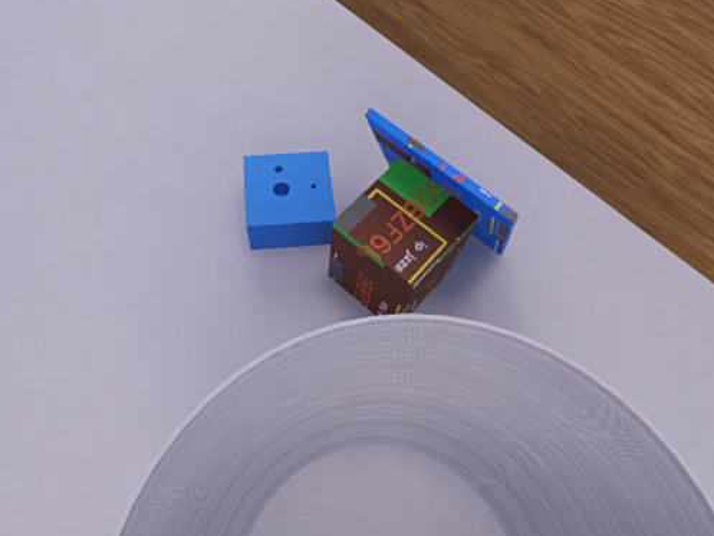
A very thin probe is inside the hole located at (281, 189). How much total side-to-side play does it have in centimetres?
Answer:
1.3
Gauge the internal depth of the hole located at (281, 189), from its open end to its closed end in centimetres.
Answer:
1.5
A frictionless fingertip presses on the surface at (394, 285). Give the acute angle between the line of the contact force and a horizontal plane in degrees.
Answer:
0
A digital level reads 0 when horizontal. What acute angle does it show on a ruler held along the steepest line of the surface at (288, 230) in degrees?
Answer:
89
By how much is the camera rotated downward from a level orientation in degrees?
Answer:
65
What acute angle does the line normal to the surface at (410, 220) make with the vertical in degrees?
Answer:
0
